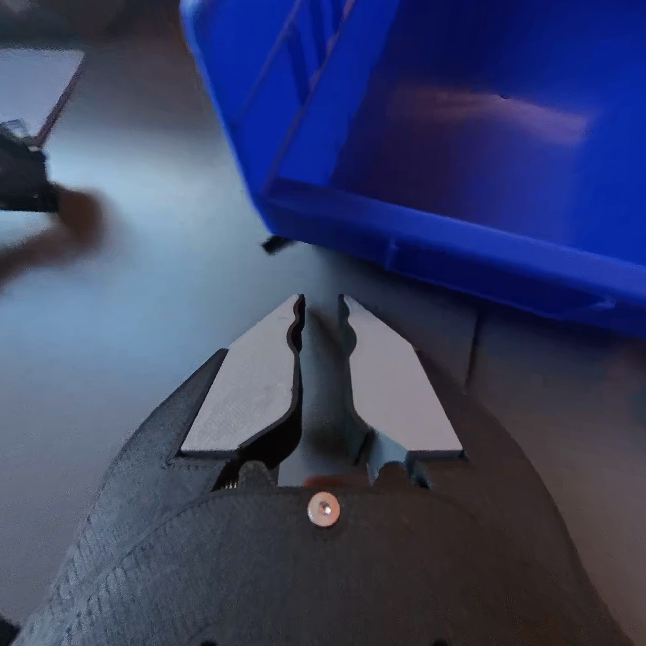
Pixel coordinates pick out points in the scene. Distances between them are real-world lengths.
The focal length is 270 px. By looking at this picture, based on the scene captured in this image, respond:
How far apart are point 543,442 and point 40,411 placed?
273mm

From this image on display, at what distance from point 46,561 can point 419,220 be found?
0.801 ft

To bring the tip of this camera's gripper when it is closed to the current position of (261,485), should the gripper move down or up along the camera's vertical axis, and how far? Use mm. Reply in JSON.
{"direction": "down", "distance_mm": 48}

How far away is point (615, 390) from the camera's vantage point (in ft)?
0.42

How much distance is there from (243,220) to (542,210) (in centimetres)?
17.9

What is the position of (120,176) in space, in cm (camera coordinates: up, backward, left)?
(10.8, -19.9, 14.9)

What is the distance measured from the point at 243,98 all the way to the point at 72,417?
0.616ft

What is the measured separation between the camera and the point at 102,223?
190 millimetres

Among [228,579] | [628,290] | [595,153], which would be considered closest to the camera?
[228,579]

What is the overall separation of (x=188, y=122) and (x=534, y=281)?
24.8 centimetres

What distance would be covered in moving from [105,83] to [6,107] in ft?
0.29

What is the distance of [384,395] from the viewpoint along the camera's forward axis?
7.8cm

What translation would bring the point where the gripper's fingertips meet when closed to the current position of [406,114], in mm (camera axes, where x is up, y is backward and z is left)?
(125, -28, -56)

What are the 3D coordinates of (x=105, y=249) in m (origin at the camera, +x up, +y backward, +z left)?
(0.050, -0.185, 0.148)

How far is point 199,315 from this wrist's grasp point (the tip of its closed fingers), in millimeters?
76

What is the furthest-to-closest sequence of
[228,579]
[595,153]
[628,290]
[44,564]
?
[595,153], [44,564], [628,290], [228,579]

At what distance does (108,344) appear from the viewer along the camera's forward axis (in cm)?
16.6

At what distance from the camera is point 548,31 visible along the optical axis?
185mm

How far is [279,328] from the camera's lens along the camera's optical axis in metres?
0.11

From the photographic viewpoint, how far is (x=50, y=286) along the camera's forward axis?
182 mm

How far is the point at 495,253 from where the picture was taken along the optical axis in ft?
0.32

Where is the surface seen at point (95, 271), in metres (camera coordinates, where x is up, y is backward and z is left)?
(0.034, -0.181, 0.152)

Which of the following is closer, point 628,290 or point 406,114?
point 628,290

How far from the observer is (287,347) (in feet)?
0.32

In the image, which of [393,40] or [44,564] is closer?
[44,564]

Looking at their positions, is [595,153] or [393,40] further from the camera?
[393,40]

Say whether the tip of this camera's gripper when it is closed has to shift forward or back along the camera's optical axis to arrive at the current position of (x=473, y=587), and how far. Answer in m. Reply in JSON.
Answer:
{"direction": "back", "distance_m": 0.112}
